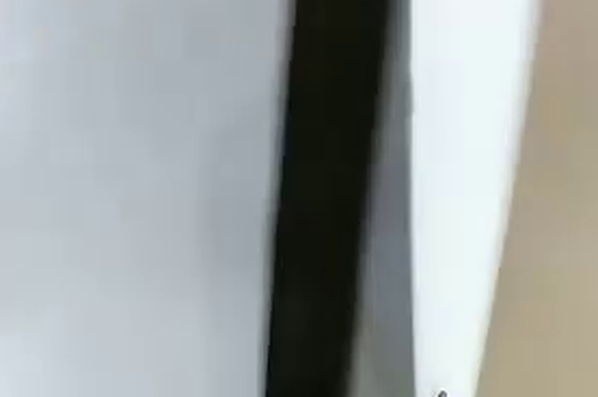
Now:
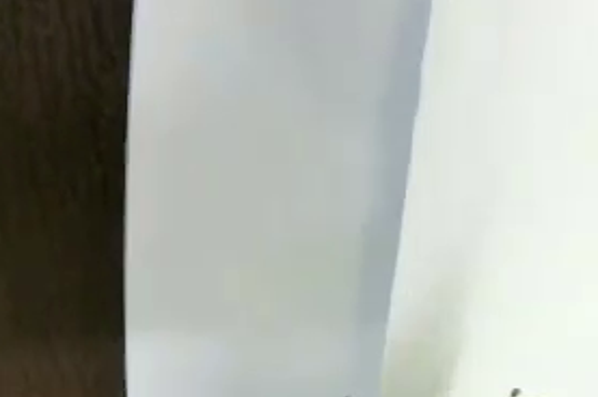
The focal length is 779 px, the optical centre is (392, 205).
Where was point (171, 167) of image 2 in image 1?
out of view
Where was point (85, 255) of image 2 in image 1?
out of view
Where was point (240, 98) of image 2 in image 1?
out of view
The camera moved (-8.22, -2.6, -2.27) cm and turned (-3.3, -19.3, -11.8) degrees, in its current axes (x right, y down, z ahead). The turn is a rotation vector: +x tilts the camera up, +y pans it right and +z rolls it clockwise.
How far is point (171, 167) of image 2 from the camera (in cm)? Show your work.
Match in image 1: out of view, so can't triangulate
Depth ~ 15.6 cm
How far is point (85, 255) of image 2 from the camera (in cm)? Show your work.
Match in image 1: out of view, so can't triangulate
Depth ~ 15.9 cm
